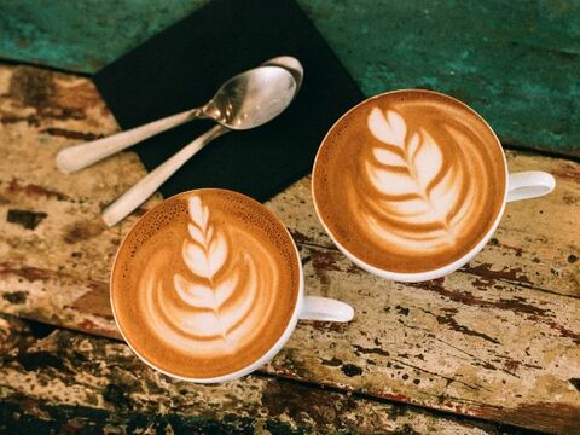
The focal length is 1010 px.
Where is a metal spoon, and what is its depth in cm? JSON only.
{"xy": [216, 110], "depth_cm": 55.7}
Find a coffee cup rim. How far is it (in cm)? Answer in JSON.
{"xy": [256, 361], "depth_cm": 47.8}
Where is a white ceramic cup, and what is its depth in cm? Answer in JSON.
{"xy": [512, 192], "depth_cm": 50.4}
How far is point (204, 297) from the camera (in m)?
0.496
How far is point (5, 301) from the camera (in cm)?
56.1
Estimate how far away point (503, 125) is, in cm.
55.3
